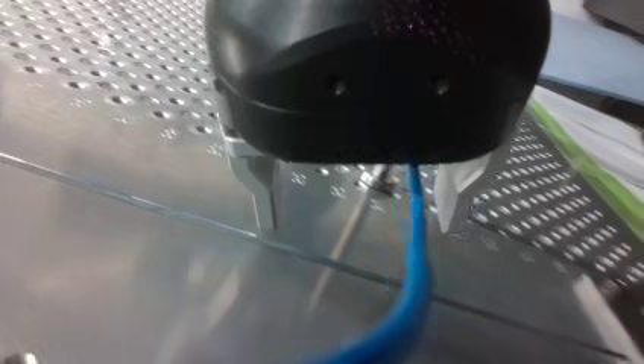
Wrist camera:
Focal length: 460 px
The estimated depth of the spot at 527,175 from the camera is 34.0 centimeters.
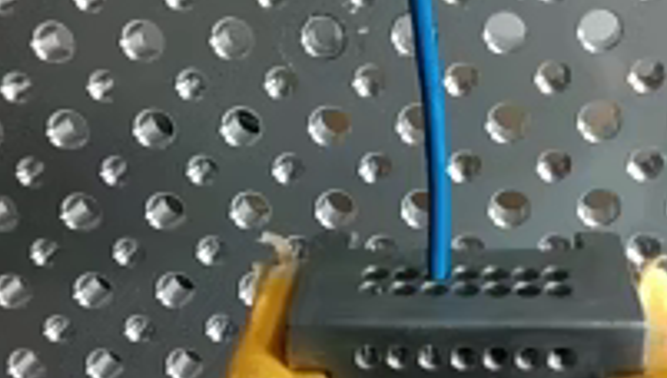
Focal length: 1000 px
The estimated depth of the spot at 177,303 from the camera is 24.8 centimeters.
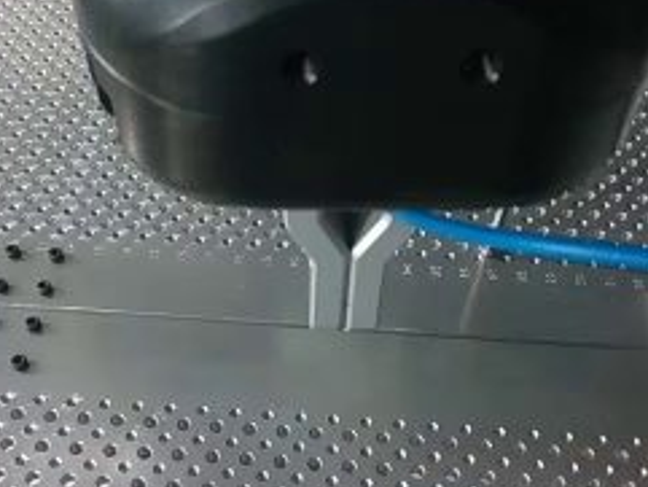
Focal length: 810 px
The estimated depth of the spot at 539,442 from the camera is 49.2 centimeters.
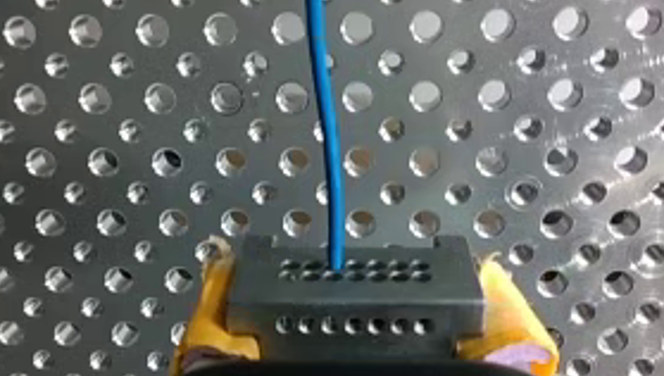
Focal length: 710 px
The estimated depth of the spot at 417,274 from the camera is 11.7 centimeters.
